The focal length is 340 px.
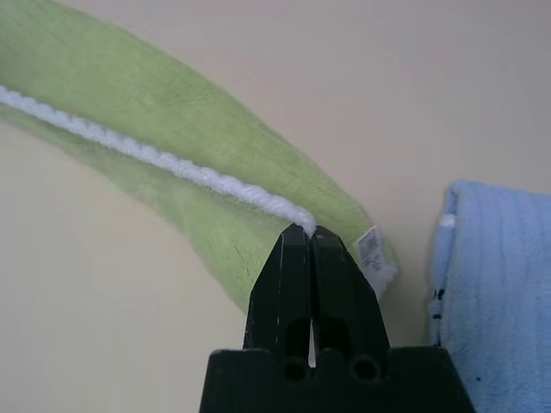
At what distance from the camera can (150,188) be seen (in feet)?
0.748

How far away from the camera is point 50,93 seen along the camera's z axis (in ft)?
0.794

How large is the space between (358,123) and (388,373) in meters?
0.210

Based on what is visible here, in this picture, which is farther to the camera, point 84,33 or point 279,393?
point 84,33

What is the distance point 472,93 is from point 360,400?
0.847 ft

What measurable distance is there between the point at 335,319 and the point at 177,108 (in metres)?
0.193

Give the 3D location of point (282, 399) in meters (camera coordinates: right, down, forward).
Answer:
(0.002, 0.034, 0.061)

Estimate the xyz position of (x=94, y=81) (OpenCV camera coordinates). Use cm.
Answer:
(-12.6, -9.1, 24.1)

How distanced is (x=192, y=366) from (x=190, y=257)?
0.248ft

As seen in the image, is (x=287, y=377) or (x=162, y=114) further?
(x=162, y=114)

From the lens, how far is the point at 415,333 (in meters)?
0.218

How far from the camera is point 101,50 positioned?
0.256m

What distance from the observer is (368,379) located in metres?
0.065

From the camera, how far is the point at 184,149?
0.220 meters

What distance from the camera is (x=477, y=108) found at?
0.245 meters

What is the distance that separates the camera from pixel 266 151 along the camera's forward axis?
218 mm

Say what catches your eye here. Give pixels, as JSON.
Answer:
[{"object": "small white label", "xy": [369, 246]}]

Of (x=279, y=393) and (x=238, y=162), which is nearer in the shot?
(x=279, y=393)
